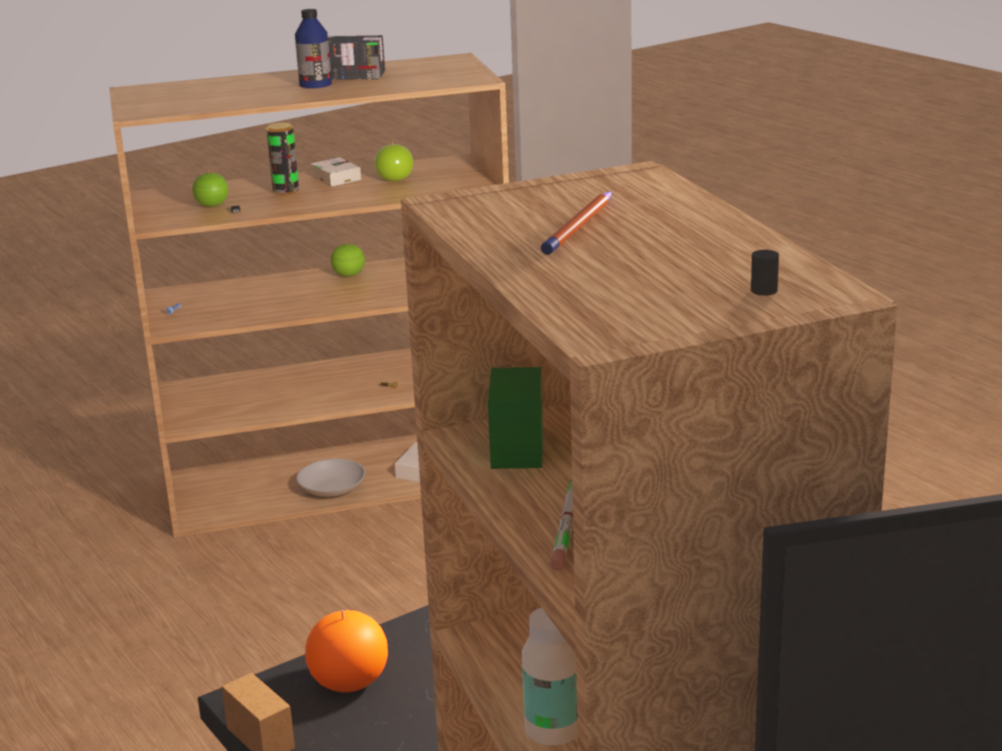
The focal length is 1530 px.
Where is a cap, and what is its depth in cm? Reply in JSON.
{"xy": [764, 272], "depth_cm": 91.6}
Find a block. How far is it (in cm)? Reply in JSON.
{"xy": [515, 417], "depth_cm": 110.5}
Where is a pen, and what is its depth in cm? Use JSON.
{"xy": [574, 224], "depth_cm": 103.3}
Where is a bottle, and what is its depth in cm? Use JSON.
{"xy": [549, 683], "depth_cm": 109.7}
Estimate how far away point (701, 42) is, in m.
6.999
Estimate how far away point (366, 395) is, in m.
3.162
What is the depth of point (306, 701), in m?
1.507
